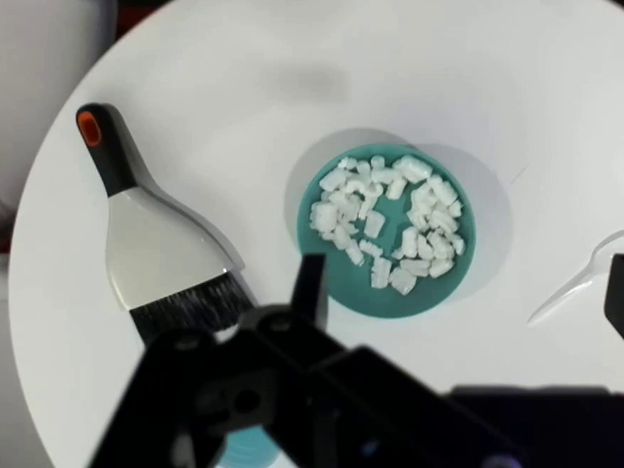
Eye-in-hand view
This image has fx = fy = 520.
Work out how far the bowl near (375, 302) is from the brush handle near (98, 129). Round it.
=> 35 centimeters
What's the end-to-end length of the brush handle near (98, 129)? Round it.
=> 9 centimeters
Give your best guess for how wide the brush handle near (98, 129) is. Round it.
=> 3 centimeters
